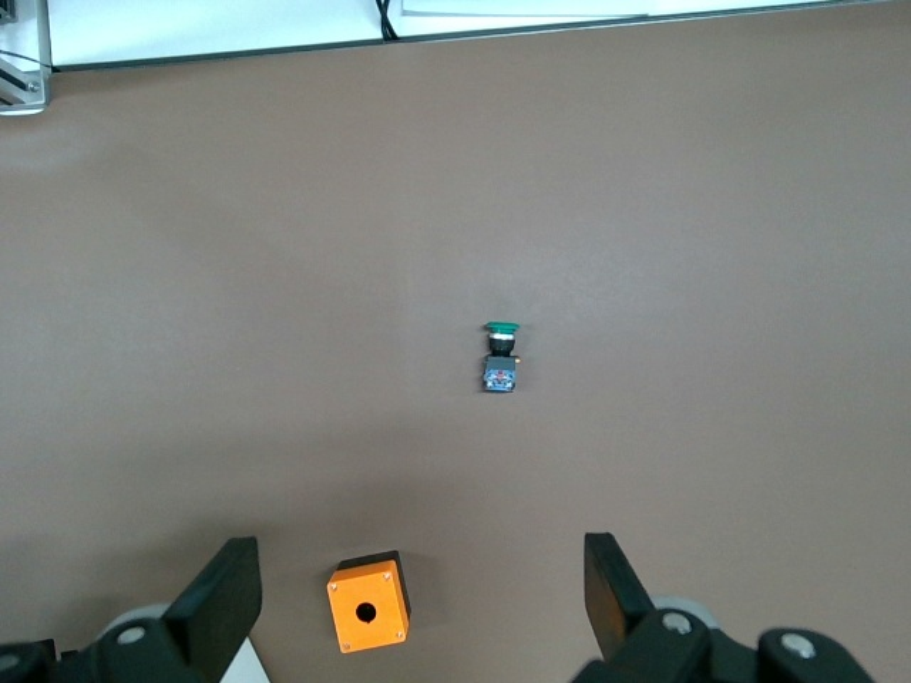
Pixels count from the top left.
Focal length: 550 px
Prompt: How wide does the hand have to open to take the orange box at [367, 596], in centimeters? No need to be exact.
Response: 8 centimetres

